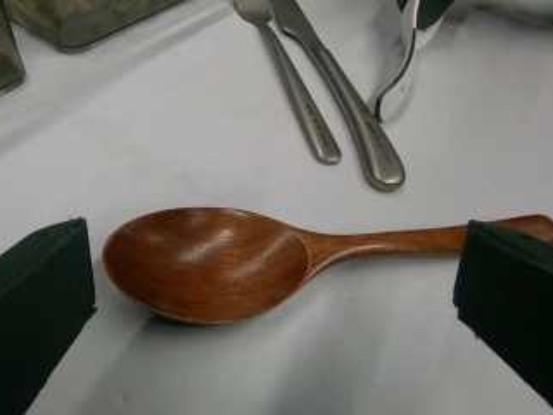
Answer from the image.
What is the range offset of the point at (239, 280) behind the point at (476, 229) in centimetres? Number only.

2.8

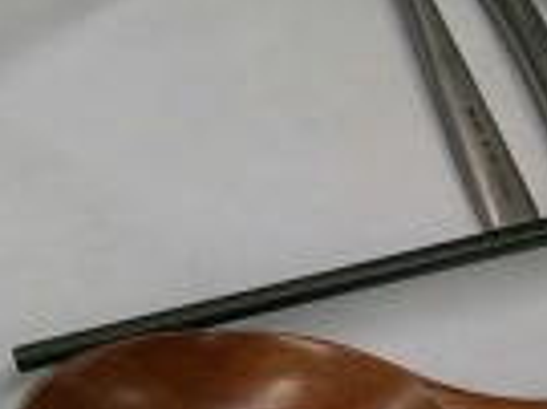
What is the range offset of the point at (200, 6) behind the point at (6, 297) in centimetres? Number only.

7.1

